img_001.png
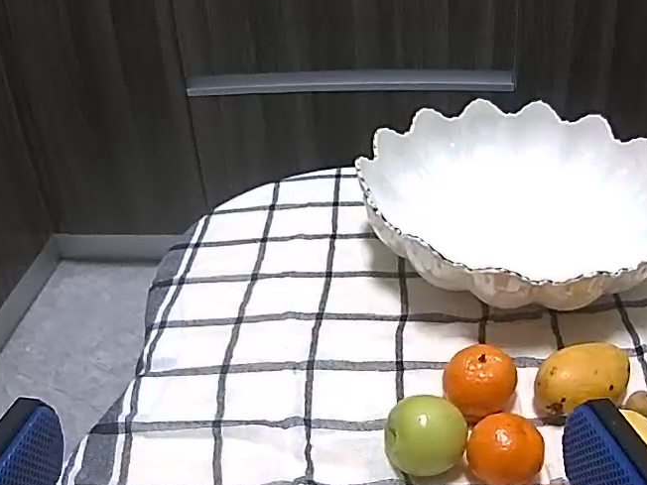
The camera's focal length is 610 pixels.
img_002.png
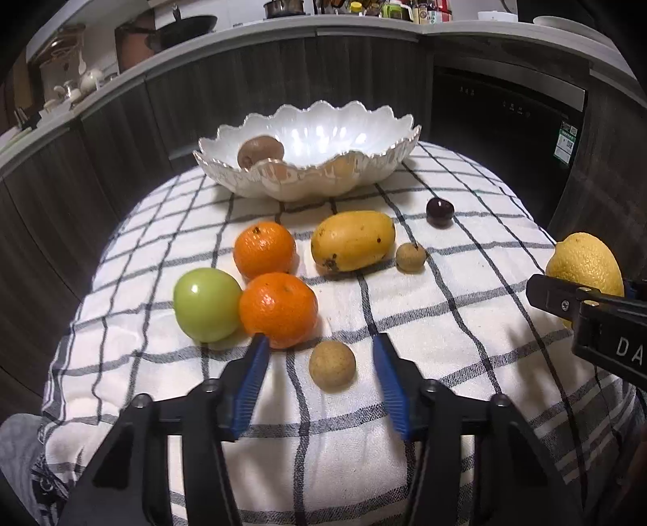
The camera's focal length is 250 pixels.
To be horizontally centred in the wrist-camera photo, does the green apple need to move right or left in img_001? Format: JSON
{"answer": "left"}

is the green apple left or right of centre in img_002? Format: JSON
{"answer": "left"}

